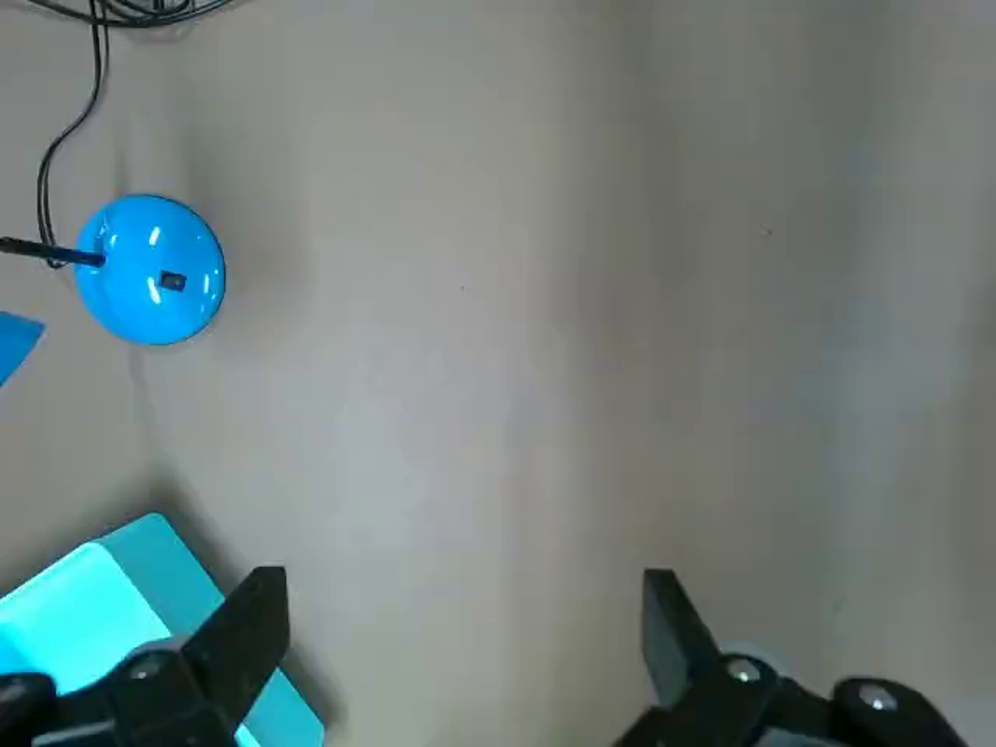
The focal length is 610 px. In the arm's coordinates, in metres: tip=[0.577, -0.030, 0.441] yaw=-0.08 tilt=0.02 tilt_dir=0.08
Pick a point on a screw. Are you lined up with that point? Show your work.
Screw: at (876, 696)
Going straight down, the gripper lands at: (488, 378)
Error right in the picture ~ 0.063 m
Error up in the picture ~ 0.012 m (as if seen from straight overhead; perspective puts the point's pixel below the landing spot)
Picture right, in the arm's axes = (cos(yaw), sin(yaw)) = (cos(-0.08), sin(-0.08)) = (0.997, -0.080)
Picture up, in the arm's axes = (-sin(yaw), cos(yaw)) = (0.080, 0.997)
Move = error right * picture right + error up * picture up = 0.063 * (0.997, -0.080) + 0.012 * (0.080, 0.997) = (0.064, 0.007) m
Goal = tip + move = (0.577, -0.030) + (0.064, 0.007) = (0.641, -0.023) m
Length of the move = sqrt(0.064**2 + 0.007**2) = 0.064 m
Lined up (within 0.02 m)? 0.064 >= 0.02, so no
